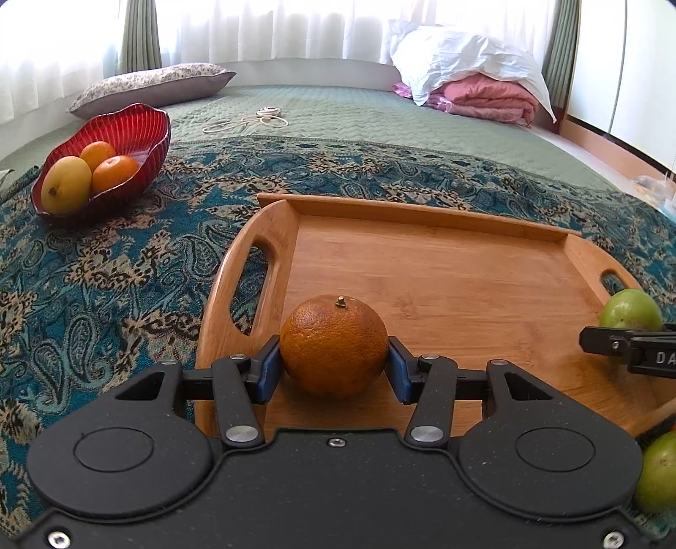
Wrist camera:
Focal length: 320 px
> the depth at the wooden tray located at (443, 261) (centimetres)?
about 26.0 cm
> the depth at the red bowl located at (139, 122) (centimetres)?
about 36.6 cm
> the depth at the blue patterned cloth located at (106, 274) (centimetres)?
about 21.8 cm
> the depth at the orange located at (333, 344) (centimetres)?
about 12.1 cm
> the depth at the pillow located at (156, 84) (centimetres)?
about 89.6 cm
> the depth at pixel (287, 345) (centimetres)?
about 12.7 cm
